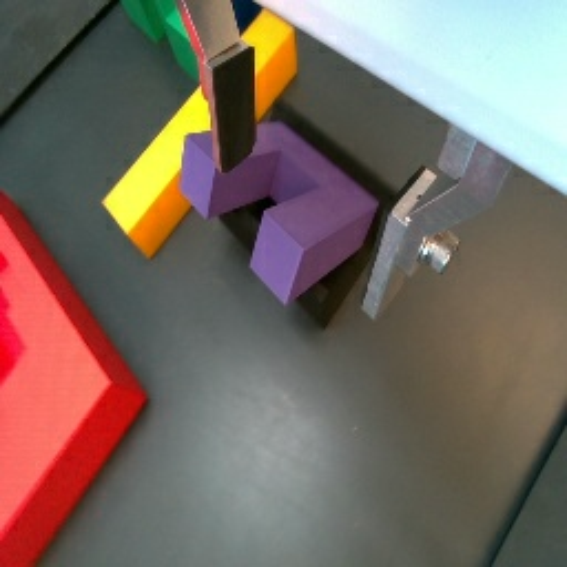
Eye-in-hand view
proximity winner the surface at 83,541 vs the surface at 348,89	the surface at 83,541
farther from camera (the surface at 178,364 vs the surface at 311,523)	the surface at 178,364
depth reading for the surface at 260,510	236 millimetres
